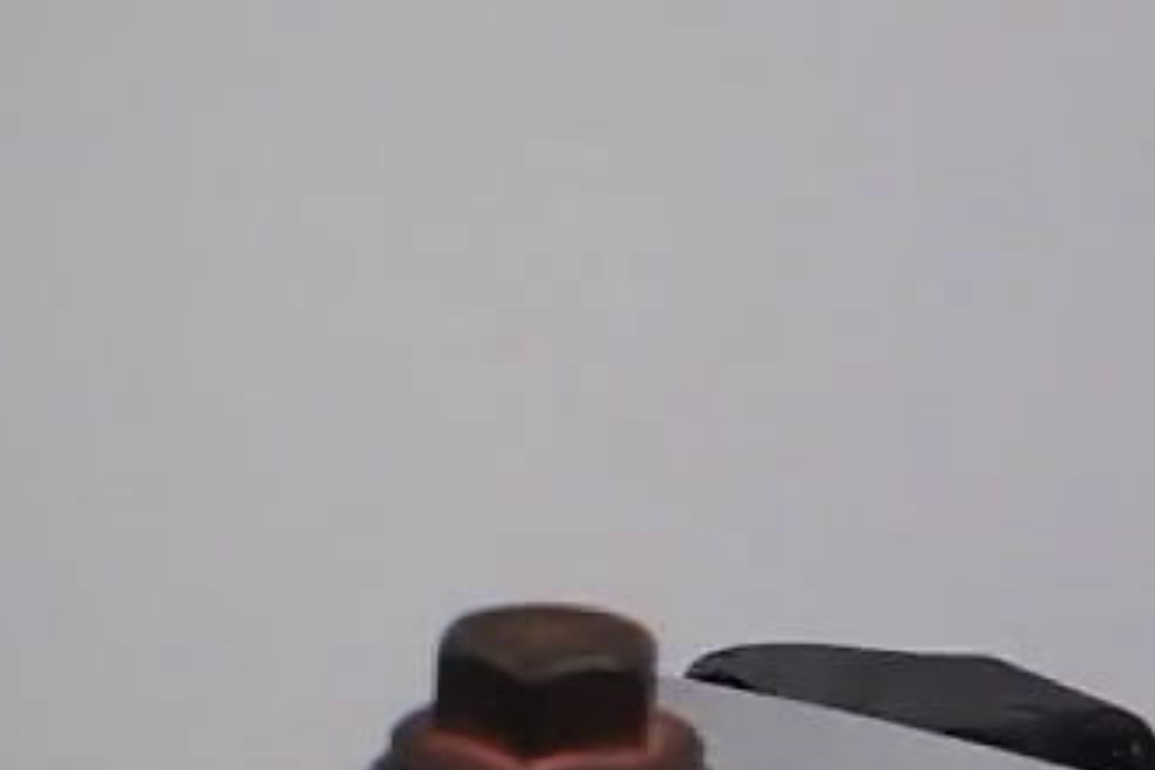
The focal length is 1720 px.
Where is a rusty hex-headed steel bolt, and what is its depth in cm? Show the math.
Location: (544, 680)
Endpoints: (435, 680), (656, 680)
Size in the image = 656 - 435 = 221 px
True size ~ 1.4 cm
Depth = focal length * true size / size in the image = 1720 * 1.4 / 221 = 10.9 cm
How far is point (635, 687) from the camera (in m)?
0.11
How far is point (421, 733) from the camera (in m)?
0.11
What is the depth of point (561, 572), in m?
0.66
